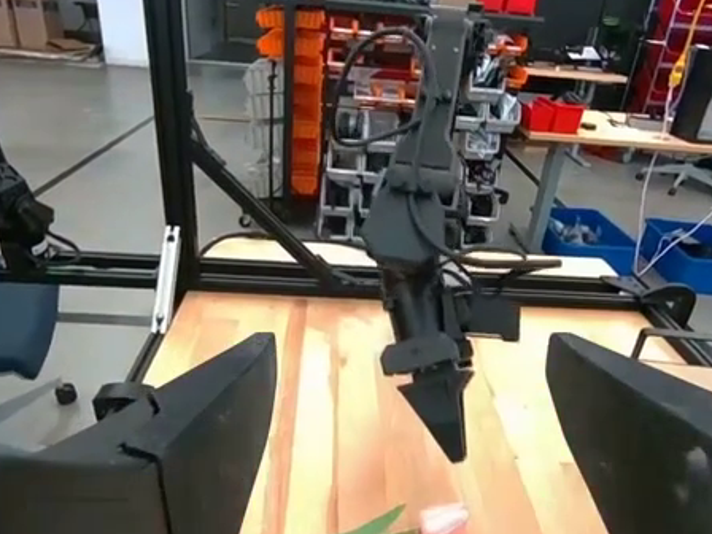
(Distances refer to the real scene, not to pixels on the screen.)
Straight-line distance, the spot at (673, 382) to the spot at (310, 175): 276.8 cm.
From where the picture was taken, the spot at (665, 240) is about 285.5 cm away.
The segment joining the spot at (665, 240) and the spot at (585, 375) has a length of 324.6 cm.
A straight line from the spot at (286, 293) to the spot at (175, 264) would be 17.0 cm long.
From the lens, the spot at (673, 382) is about 8.0 cm away.
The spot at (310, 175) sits 278.4 cm from the camera.
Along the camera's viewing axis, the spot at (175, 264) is 72.3 cm out.
